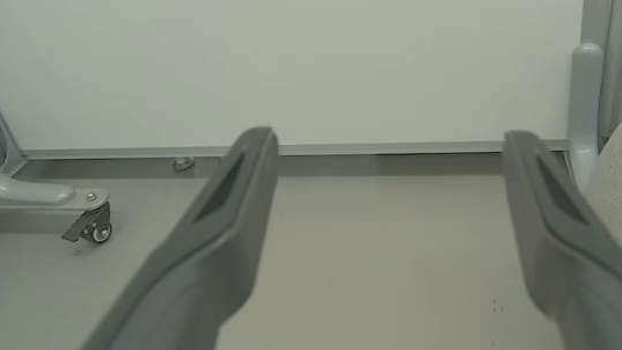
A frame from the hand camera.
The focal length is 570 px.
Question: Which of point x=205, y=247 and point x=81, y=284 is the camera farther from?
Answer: Point x=81, y=284

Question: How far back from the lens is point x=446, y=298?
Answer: 74.9 cm

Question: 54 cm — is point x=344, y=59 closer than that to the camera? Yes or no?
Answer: No

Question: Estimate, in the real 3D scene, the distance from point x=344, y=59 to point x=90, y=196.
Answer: 47.0 cm

